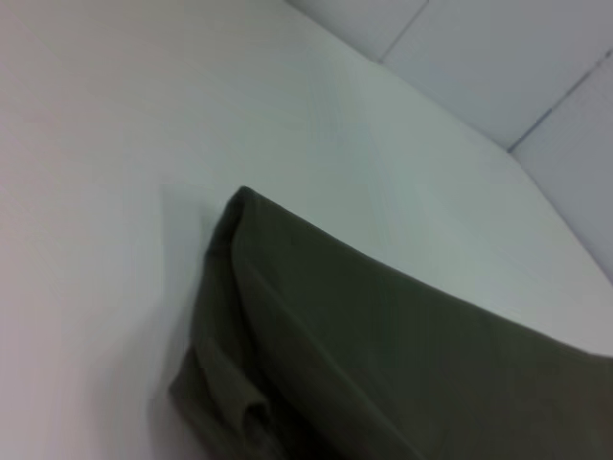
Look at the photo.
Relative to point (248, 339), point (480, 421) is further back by 87 mm.
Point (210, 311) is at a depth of 285 mm.
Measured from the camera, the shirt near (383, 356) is 357 mm away.
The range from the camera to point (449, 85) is 1065 mm.
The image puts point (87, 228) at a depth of 283 mm.
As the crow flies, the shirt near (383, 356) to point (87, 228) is 187 mm.
